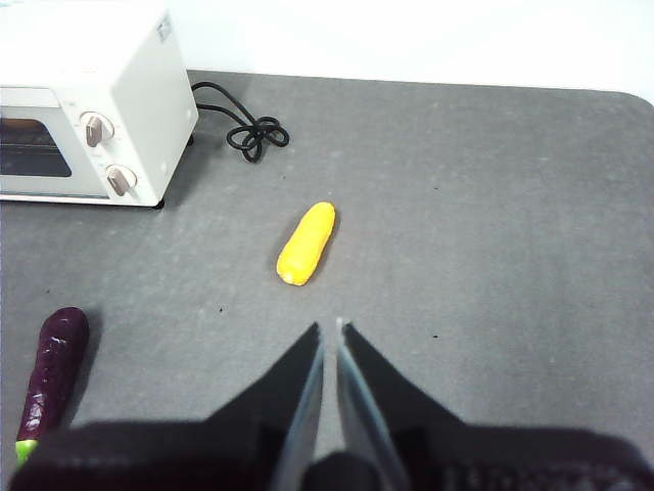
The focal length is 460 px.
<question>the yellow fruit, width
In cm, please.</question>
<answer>4.7 centimeters.</answer>
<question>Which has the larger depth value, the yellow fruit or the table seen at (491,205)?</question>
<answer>The table.</answer>
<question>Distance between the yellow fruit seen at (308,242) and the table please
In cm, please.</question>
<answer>27.1 centimeters.</answer>
